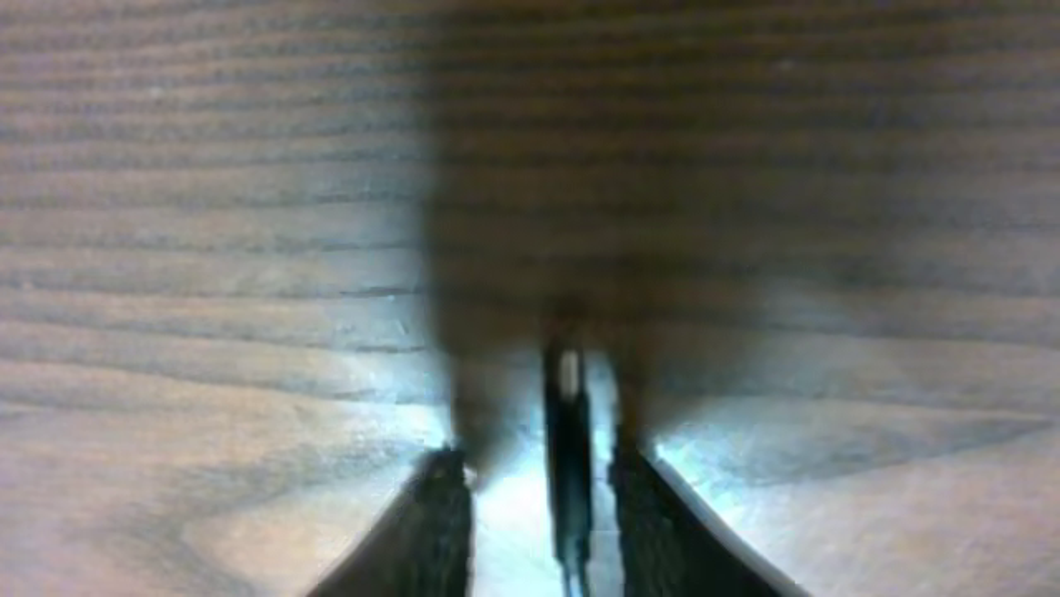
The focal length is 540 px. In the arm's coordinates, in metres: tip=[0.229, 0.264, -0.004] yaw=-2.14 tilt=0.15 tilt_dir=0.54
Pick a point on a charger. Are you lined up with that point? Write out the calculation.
Charger: pixel (568, 422)
Spot straight below the gripper: (528, 469)
Error right in the image ≈ 0.008 m
Error up in the image ≈ 0.012 m
Image right, in the arm's axes = (cos(yaw), sin(yaw)) = (cos(-2.14), sin(-2.14)) = (-0.539, -0.842)
Image up, in the arm's axes = (-sin(yaw), cos(yaw)) = (0.842, -0.539)
Move = error right * image right + error up * image up = 0.008 * (-0.539, -0.842) + 0.012 * (0.842, -0.539) = (0.006, -0.013) m
Goal = tip + move = (0.229, 0.264) + (0.006, -0.013) = (0.235, 0.251) m
Distance to move = sqrt(0.006^2 + (-0.013)^2) = 0.014 m
Lined up (within 0.02 m)? 0.014 < 0.02, so yes
